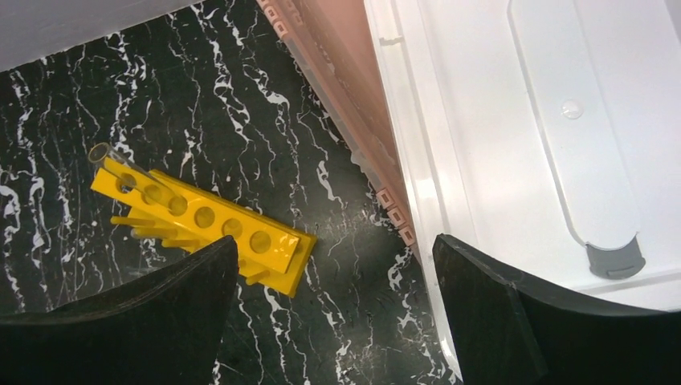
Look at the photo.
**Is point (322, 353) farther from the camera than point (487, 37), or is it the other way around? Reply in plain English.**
Of point (322, 353) and point (487, 37), the one sitting further away is point (322, 353).

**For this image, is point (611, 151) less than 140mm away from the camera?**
Nope

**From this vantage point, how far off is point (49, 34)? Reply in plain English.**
Looking through the camera, point (49, 34) is about 461mm away.

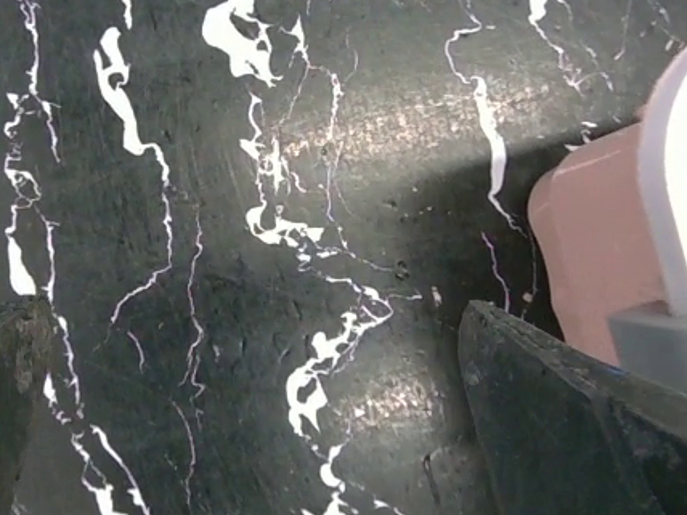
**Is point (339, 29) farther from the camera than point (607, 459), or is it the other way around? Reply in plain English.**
Of point (339, 29) and point (607, 459), the one sitting further away is point (339, 29).

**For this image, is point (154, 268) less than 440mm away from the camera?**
Yep

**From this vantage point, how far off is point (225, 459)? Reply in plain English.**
Looking through the camera, point (225, 459) is about 281mm away.

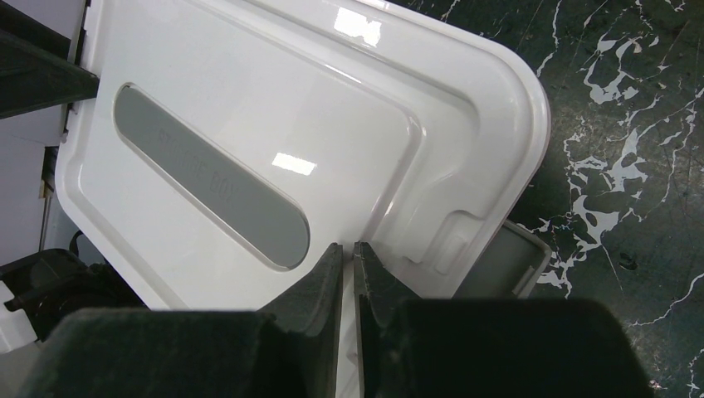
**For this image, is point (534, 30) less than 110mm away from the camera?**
Nope

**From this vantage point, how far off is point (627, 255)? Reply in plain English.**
Looking through the camera, point (627, 255) is about 229mm away.

